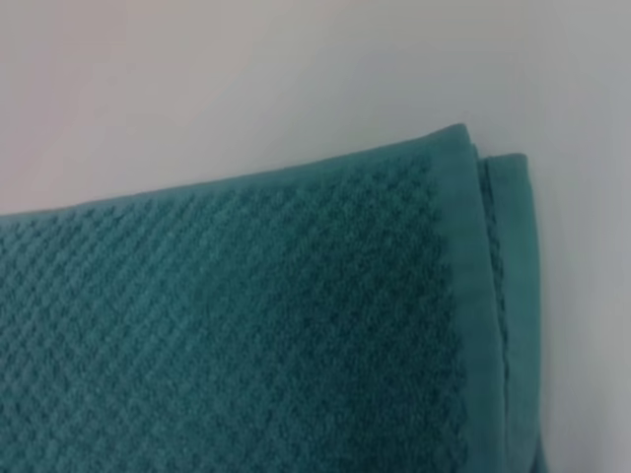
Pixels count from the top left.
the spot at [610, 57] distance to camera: 19.3 centimetres.
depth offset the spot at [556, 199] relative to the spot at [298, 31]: -2.7 centimetres.
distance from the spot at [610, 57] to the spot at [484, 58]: 3.8 centimetres.
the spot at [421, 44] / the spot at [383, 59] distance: 1.3 centimetres.
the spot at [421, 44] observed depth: 20.0 centimetres.
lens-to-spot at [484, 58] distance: 19.7 centimetres.
